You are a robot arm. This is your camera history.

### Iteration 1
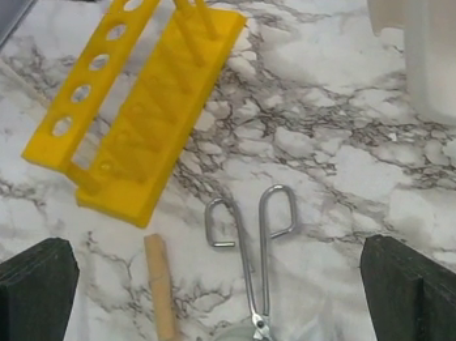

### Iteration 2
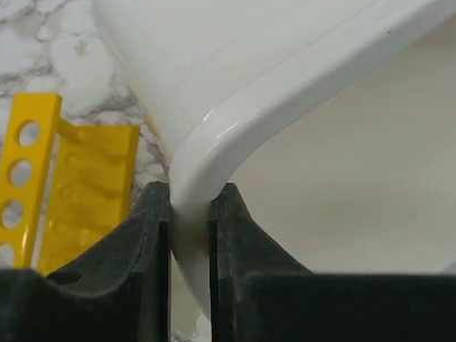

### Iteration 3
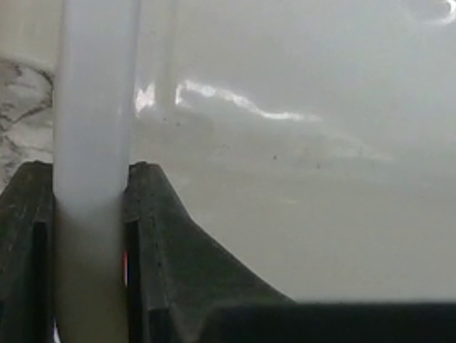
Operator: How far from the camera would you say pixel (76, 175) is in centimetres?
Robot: I'd say 12.1 cm.
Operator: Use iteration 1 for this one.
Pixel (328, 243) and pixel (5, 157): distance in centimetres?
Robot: Somewhere around 34.4 cm.
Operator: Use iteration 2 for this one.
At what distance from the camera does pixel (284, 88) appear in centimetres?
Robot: Maybe 12.6 cm.
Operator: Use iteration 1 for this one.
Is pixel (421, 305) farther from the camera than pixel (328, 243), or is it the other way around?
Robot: Pixel (328, 243) is farther.
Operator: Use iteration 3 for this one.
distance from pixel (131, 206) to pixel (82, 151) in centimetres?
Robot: Best guess: 1.4 cm.
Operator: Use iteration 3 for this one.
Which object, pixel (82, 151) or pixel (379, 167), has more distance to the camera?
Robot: Pixel (379, 167) is more distant.
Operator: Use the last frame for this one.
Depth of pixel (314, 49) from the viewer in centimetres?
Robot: Depth: 30.6 cm.
